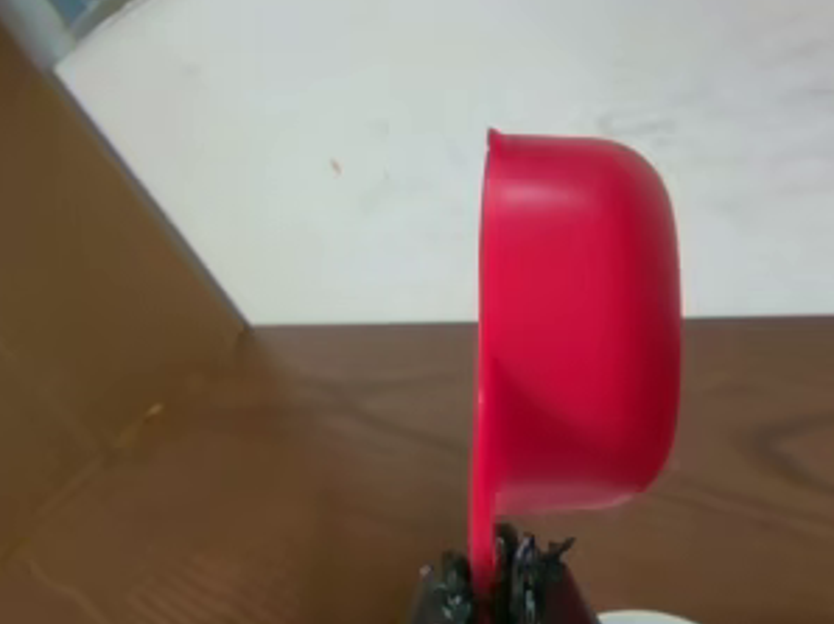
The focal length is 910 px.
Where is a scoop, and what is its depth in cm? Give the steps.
Location: (575, 409)
Opposite edges: (478, 359), (679, 368)
Size in pixels = √((679 - 478)² + (368 - 359)²) = 201 px
Real size ≈ 2.2 cm
Distance from the camera = focal length × real size / size in pixels = 910 × 2.2 / 201 = 10.0 cm
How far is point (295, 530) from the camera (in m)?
0.66
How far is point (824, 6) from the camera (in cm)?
42.3
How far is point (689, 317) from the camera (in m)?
0.62
